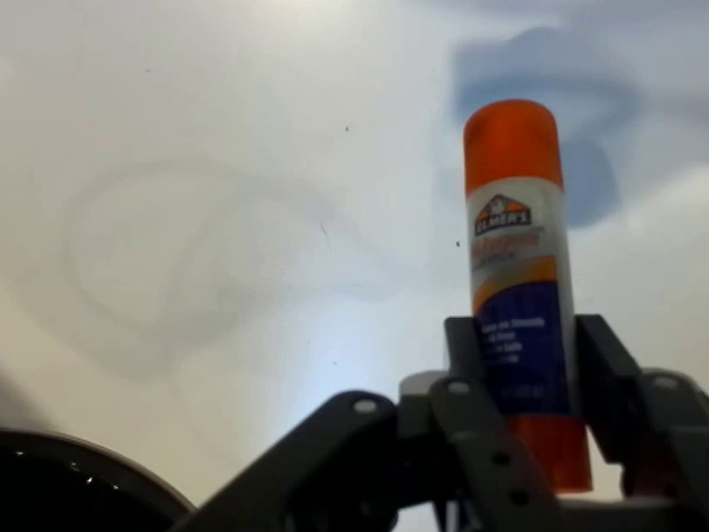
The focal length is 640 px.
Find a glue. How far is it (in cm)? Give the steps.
Pixel: (518, 258)
Edges: (472, 302), (571, 293)
Size in pixels = sqrt((571 - 472)**2 + (302 - 293)**2) = 99 px
True size ~ 2.5 cm
Depth = focal length * true size / size in pixels = 640 * 2.5 / 99 = 16.2 cm
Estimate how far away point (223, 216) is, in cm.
27.0
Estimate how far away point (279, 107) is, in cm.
24.3
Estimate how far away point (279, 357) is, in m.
0.31
